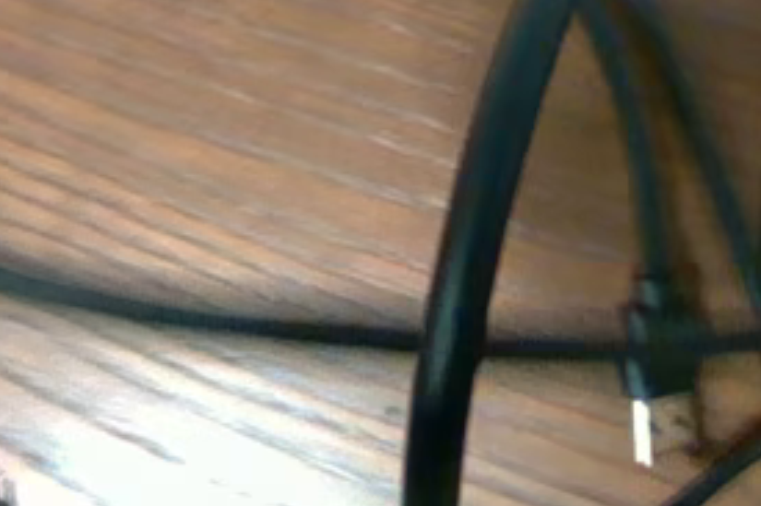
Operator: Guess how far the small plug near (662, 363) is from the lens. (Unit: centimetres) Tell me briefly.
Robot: In this image, the depth of the small plug near (662, 363) is roughly 17.4 centimetres.
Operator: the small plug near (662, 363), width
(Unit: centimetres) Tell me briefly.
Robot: To fit around the small plug near (662, 363), the fingers should spread 1.4 centimetres.
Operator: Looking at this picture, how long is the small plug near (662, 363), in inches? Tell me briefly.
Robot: Measured along its longest side, the small plug near (662, 363) is about 1.4 inches.
